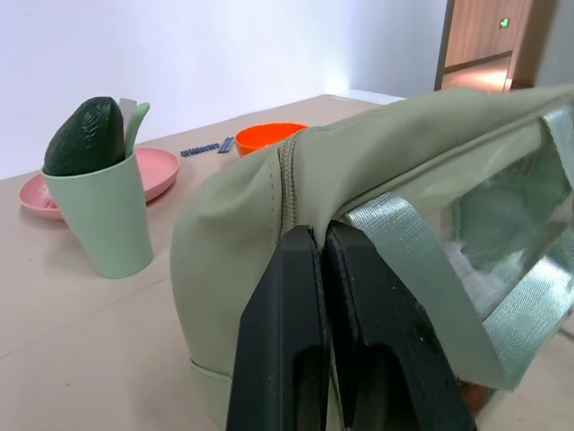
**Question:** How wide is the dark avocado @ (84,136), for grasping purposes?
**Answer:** Roughly 5.5 cm.

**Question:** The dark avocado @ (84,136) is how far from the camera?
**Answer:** Roughly 26.4 cm.

